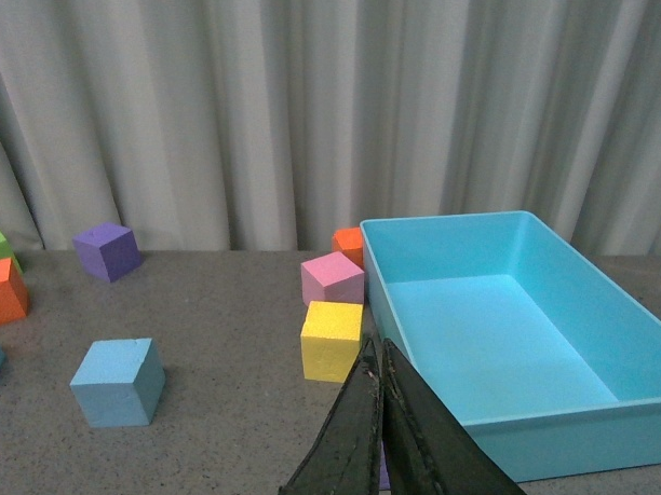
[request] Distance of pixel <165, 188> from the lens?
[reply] Approximately 26 in
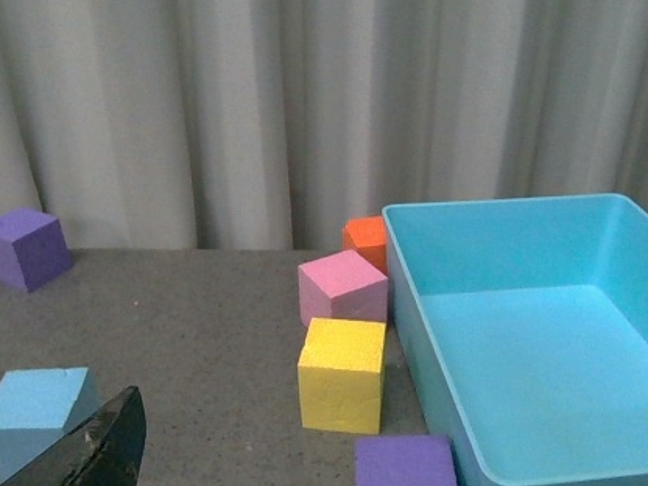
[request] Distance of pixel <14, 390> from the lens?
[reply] Approximately 16 in
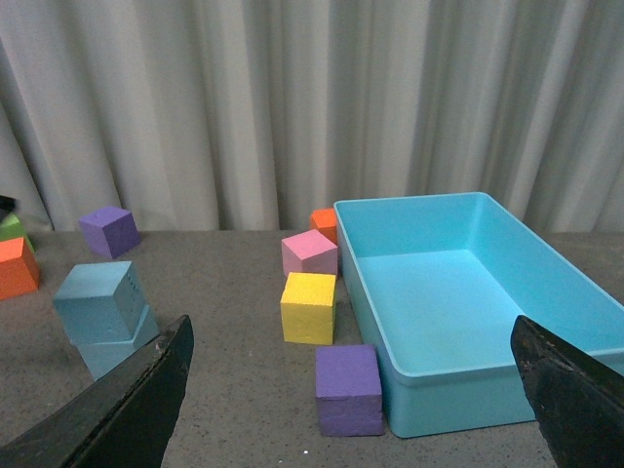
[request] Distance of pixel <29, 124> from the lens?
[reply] Approximately 24 in
